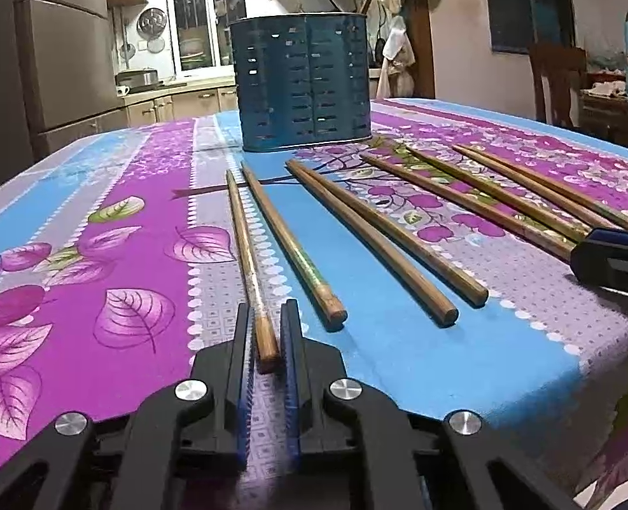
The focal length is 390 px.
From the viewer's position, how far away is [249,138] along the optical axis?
393 mm

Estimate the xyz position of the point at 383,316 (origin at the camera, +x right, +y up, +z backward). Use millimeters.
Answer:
(26, -22, -140)

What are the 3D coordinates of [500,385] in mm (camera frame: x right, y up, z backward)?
(56, -40, -104)

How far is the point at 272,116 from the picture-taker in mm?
377

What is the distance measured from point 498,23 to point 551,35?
1.648 feet

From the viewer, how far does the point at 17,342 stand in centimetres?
12.3

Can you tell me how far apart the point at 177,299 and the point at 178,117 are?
3.180m

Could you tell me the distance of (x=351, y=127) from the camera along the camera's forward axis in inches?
15.84

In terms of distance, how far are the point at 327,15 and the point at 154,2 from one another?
3.501 m

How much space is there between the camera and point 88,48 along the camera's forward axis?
36.49 inches

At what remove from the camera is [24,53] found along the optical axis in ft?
2.103

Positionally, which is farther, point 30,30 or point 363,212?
point 30,30

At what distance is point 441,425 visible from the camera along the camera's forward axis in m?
0.071

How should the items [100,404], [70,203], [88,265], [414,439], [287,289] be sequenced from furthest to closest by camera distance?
1. [70,203]
2. [88,265]
3. [287,289]
4. [100,404]
5. [414,439]

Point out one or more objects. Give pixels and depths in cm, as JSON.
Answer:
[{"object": "wooden chair", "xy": [553, 84], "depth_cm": 165.2}, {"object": "flowered tablecloth", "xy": [63, 287], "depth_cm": 16.2}, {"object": "blue slotted utensil holder", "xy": [305, 84], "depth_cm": 36.8}]

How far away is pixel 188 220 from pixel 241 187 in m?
0.070

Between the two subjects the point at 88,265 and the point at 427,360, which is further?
the point at 88,265

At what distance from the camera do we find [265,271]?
0.569ft
